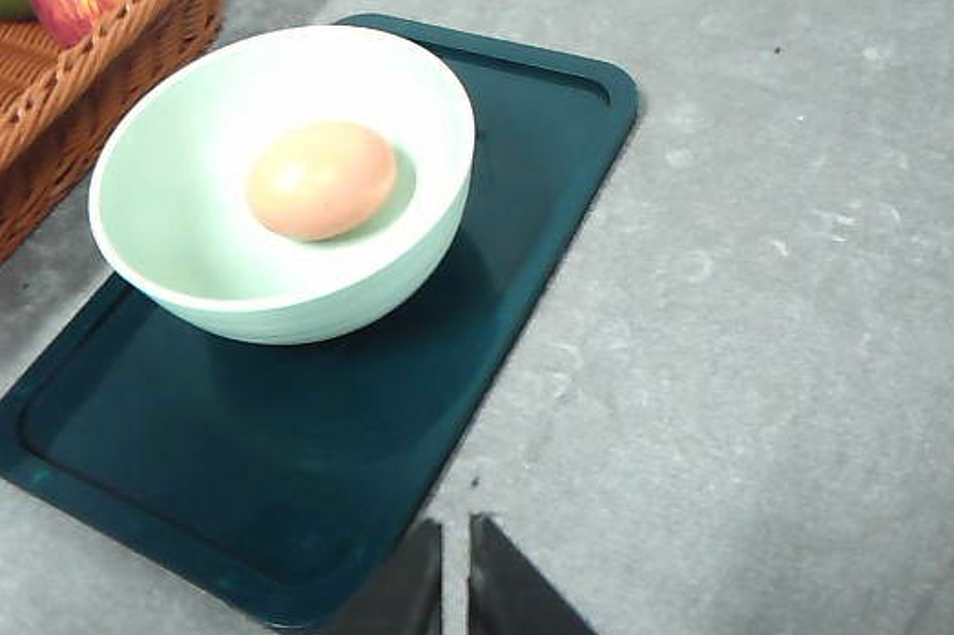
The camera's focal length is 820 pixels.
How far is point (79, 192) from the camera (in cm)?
37.8
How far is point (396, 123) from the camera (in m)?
0.321
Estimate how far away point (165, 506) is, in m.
0.282
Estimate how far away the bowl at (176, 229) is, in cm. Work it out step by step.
Actual size ≈ 12.9 cm
Edge pixels: (90, 185), (467, 185)
Size in pixels = 467 − 90 = 377 px
Distance from the camera = focal length × actual size ÷ size in pixels = 820 × 12.9 ÷ 377 = 28.1 cm
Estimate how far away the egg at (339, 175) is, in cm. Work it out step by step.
Actual size ≈ 5.9 cm
Edge pixels: (249, 198), (394, 162)
Size in pixels = √((394 − 249)² + (198 − 162)²) = 149 px
Distance from the camera = focal length × actual size ÷ size in pixels = 820 × 5.9 ÷ 149 = 32.5 cm
